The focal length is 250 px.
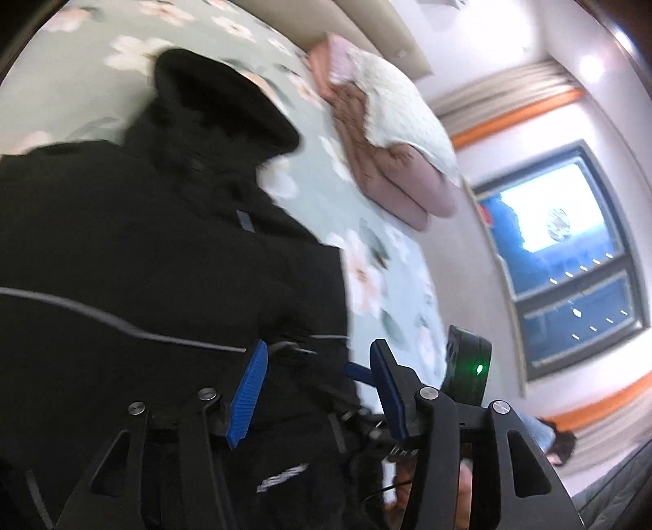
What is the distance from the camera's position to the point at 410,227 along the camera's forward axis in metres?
1.082

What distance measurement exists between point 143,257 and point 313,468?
0.953ft

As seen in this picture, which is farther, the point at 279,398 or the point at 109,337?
the point at 279,398

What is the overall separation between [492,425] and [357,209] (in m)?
0.616

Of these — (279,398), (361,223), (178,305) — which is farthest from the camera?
(361,223)

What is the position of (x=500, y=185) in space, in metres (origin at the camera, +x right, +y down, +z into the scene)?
(1.402, -0.714, 1.504)

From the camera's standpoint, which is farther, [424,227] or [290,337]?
[424,227]

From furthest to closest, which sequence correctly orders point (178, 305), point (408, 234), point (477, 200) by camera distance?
1. point (477, 200)
2. point (408, 234)
3. point (178, 305)

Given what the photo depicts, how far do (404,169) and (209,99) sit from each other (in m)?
0.588

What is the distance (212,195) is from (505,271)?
73.04 inches

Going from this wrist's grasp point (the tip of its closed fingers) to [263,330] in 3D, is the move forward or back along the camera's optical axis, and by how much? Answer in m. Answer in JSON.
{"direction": "forward", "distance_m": 0.128}

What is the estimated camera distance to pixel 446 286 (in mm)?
1675

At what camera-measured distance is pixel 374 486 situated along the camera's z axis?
0.283 meters

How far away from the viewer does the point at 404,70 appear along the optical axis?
122.6 centimetres

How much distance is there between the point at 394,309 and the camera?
2.024 feet

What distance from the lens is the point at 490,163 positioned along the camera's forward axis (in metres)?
1.503

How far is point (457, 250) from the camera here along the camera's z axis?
1.654 metres

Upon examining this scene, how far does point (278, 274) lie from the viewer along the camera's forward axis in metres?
0.300

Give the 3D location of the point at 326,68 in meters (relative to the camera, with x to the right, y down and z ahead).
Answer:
(0.026, -0.931, 0.843)

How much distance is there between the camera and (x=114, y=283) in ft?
0.495

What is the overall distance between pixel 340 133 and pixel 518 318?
1.636m

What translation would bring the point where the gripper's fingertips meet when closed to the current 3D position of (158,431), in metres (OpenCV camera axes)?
(-0.053, 0.016, -0.072)

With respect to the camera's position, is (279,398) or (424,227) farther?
(424,227)

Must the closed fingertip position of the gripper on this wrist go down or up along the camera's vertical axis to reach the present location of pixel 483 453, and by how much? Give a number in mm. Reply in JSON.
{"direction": "down", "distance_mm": 22}

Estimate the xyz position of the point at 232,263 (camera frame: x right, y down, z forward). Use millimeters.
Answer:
(-92, -14, 253)

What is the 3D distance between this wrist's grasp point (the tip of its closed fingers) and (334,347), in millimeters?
210

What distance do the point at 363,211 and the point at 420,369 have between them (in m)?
0.473
